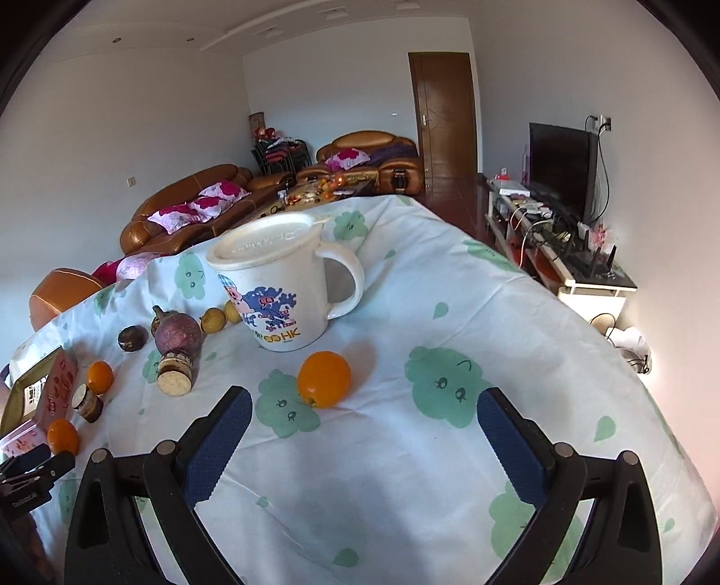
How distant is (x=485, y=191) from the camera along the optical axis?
3.25 metres

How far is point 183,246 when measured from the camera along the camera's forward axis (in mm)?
1759

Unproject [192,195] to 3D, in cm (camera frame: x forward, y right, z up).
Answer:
(237.8, -183.0, 123.0)

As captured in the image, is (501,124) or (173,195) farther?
(501,124)

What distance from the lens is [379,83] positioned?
3026 millimetres

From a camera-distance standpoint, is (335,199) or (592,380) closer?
(592,380)

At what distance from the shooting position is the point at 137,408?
188 millimetres

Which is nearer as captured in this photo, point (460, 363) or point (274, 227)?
point (460, 363)

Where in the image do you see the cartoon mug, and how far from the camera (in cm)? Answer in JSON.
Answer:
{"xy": [281, 288], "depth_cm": 19.3}

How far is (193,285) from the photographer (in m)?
0.30

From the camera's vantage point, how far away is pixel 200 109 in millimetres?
2463

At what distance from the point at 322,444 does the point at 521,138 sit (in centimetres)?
297.7

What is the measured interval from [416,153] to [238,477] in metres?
3.73

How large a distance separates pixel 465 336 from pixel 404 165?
3208 millimetres

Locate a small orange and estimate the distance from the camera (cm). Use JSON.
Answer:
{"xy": [323, 378], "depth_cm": 17.1}

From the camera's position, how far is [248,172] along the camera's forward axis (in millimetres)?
3280

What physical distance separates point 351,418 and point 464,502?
9.1 centimetres

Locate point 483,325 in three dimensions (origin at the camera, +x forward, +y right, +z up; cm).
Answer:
(16.4, 7.6, -1.0)

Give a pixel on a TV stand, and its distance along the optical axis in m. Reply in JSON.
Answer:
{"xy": [585, 270], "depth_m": 0.773}

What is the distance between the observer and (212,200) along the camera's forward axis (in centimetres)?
234.5
